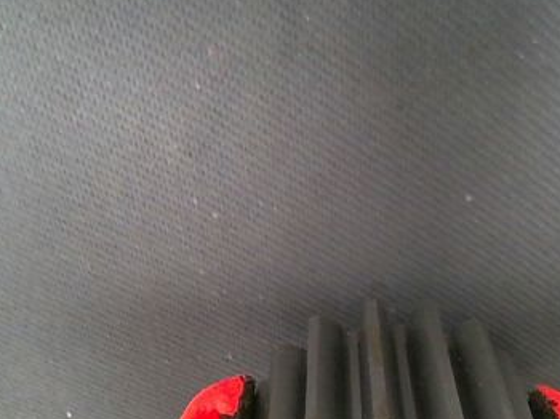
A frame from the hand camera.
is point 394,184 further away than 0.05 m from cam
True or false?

True.

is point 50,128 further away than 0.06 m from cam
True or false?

True.

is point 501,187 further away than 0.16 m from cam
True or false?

False.

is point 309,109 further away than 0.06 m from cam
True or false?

True.

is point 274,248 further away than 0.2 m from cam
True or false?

False.

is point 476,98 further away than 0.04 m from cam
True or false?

True.

